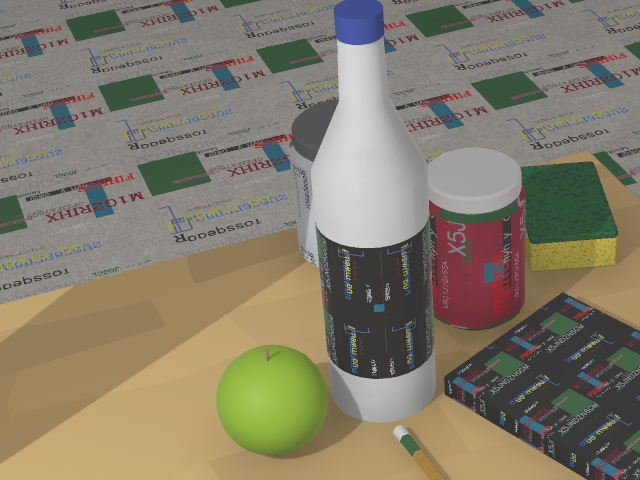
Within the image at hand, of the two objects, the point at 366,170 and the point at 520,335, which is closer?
the point at 366,170

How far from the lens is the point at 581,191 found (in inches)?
46.71

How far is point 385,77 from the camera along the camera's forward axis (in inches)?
35.71

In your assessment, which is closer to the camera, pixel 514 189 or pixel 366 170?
pixel 366 170

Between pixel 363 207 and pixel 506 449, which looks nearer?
pixel 363 207

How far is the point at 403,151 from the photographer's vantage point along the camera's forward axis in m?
0.925

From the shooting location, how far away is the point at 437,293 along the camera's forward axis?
1093mm

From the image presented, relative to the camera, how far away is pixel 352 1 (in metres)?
0.895

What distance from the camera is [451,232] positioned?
1051 millimetres

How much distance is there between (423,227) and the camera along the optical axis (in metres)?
0.956

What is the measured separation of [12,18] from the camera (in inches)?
124.75

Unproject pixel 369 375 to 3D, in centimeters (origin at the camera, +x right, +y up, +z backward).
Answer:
(3.4, -9.3, -100.4)

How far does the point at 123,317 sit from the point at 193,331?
0.061 m

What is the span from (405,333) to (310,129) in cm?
21.9

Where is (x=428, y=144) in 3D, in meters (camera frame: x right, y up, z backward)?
(0.193, 0.170, -2.611)

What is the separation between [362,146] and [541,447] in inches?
9.63

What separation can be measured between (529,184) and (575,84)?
159.7 cm

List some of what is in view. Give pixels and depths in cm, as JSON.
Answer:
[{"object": "sponge", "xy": [567, 218], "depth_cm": 115.6}]
